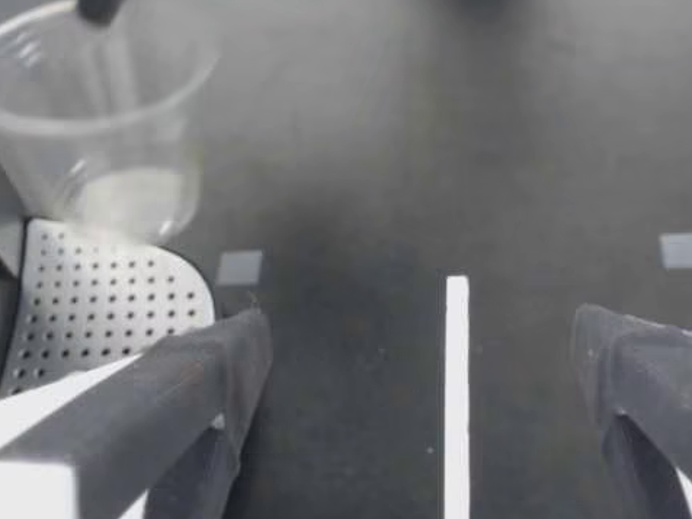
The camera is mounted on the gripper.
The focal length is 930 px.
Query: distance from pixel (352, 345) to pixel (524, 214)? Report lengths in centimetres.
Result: 10.5 centimetres.
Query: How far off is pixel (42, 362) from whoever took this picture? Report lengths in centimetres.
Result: 41.1 centimetres.
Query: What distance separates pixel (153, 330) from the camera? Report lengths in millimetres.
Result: 412 millimetres.
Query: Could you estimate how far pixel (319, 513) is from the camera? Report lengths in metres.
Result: 0.376 metres.
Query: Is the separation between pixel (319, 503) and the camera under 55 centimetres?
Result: Yes.
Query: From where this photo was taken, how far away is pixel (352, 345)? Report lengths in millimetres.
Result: 417 millimetres.
